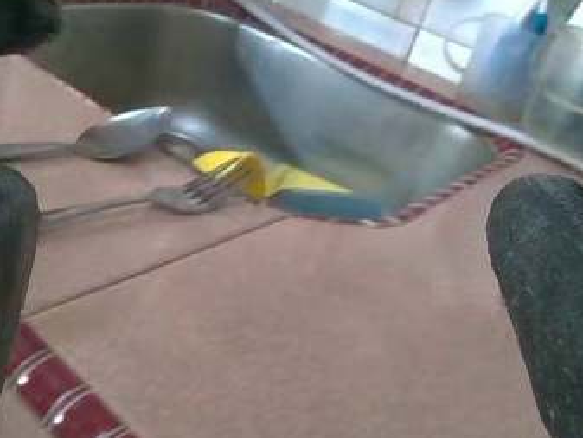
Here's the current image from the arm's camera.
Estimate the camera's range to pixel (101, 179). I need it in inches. 13.4 in
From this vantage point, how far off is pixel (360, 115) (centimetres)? 67.4 cm
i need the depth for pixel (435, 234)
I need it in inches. 15.7 in
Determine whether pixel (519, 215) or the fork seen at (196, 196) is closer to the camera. Pixel (519, 215)
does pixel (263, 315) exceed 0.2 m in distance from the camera Yes
